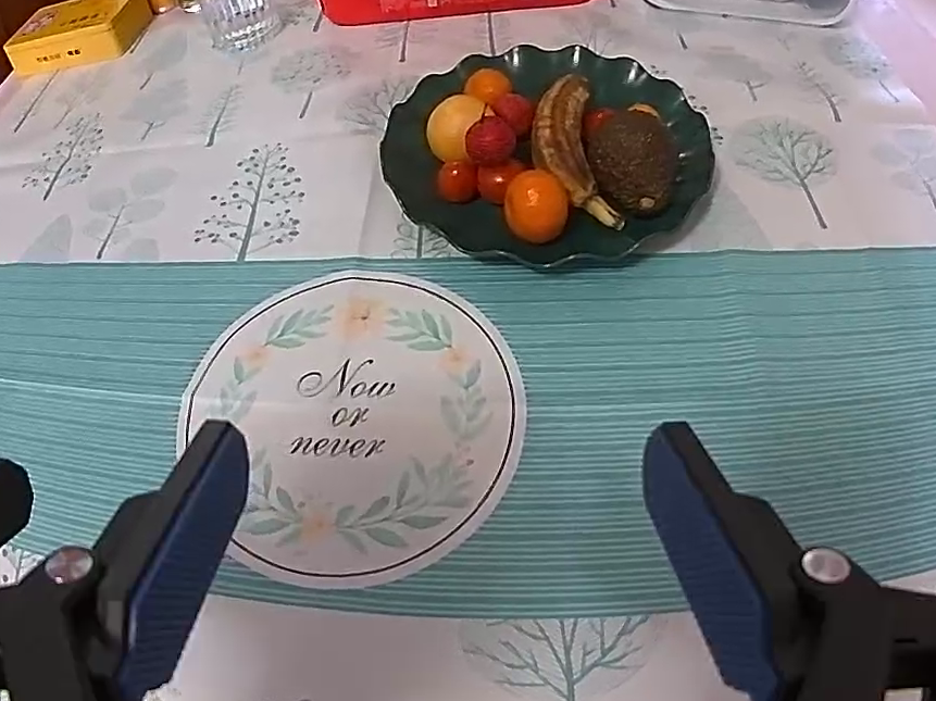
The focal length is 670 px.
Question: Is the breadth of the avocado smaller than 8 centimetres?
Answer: yes

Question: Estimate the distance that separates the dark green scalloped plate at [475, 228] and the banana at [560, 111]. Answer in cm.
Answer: approximately 11.0 centimetres

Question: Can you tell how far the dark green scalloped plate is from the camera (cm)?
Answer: approximately 43.1 centimetres

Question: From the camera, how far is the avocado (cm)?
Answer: approximately 40.9 centimetres

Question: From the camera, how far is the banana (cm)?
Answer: approximately 46.1 centimetres

